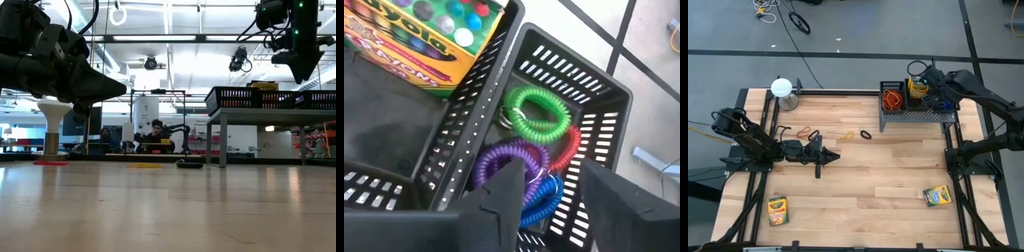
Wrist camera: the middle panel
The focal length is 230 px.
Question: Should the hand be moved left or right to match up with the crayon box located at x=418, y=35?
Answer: left

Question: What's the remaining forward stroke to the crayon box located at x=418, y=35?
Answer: 0.6 cm

